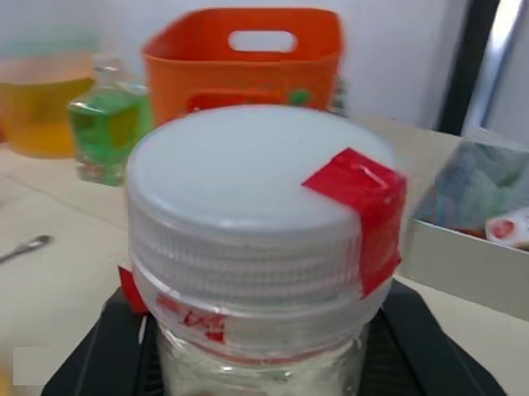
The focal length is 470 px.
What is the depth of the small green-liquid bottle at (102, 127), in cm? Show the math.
Physical size: about 11.3 cm
Edges: (81, 176), (123, 80)
Apparent size = sqrt((123 - 81)^2 + (176 - 80)^2) = 105 px
Depth = focal length * physical size / apparent size = 470 * 11.3 / 105 = 50.6 cm
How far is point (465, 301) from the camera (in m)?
0.341
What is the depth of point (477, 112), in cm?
70.7
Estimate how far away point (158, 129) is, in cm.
7.4
